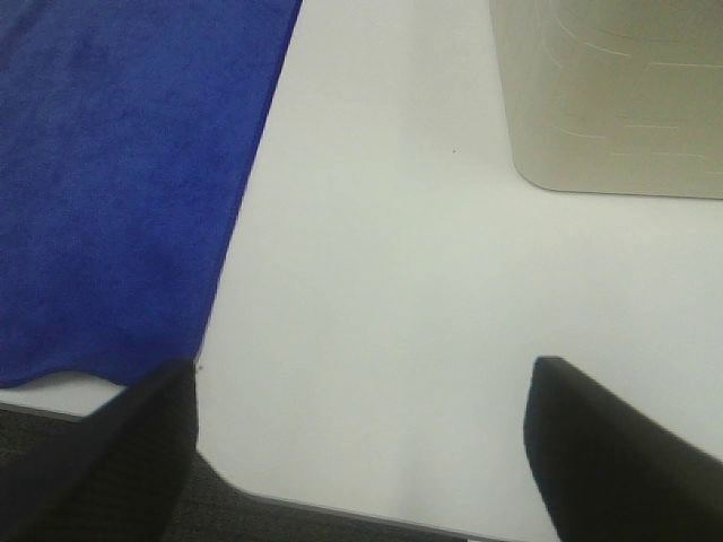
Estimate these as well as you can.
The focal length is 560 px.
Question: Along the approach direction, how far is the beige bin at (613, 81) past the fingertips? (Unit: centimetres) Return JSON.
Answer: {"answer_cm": 20.8}

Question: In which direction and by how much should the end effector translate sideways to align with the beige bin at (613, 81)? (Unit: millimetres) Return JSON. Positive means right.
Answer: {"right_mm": 137}

